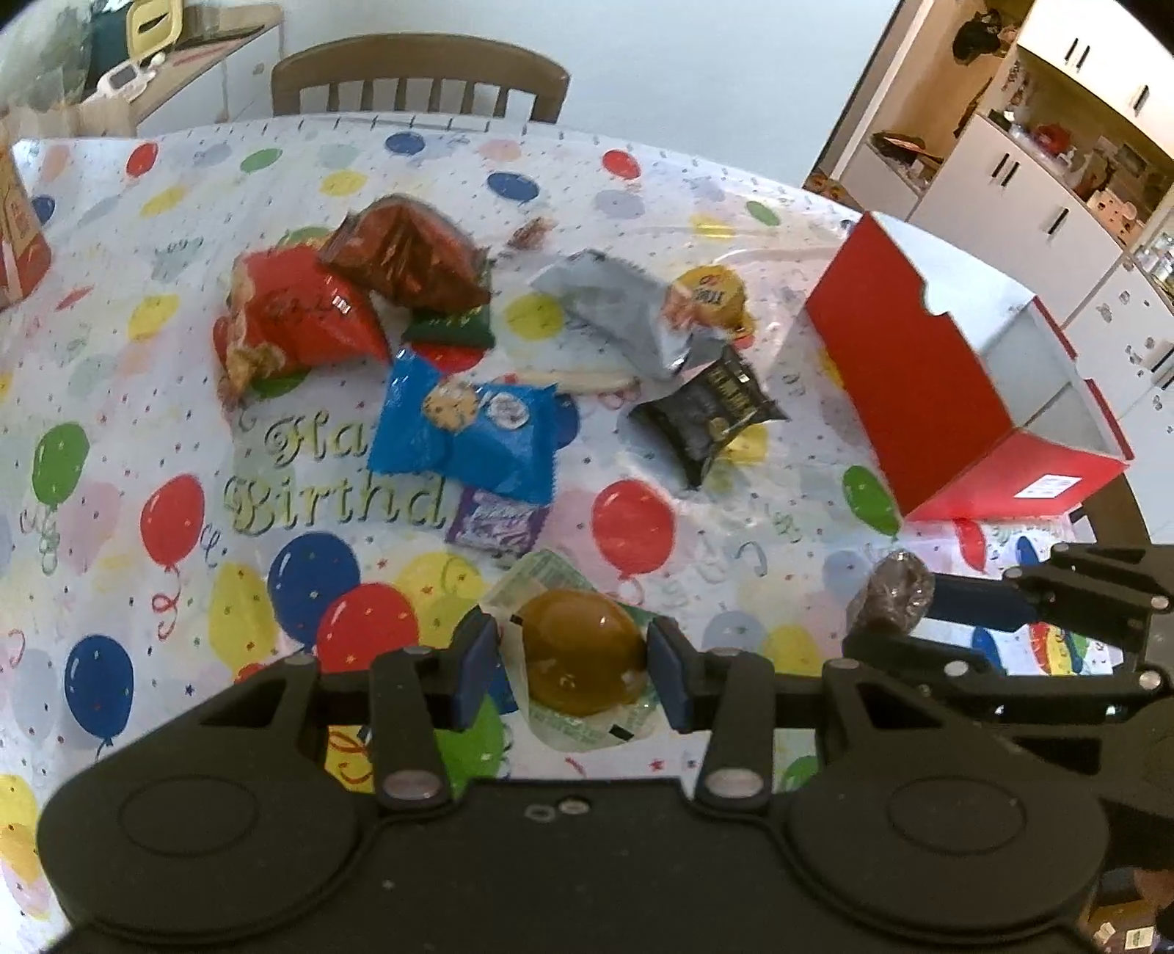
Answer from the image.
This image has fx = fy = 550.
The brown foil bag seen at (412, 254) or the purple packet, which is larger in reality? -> the brown foil bag
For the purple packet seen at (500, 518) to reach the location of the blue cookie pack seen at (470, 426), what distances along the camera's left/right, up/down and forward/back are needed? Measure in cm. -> 1.2 centimeters to the left / 3.9 centimeters up / 0.5 centimeters back
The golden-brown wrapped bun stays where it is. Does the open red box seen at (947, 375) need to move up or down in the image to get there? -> down
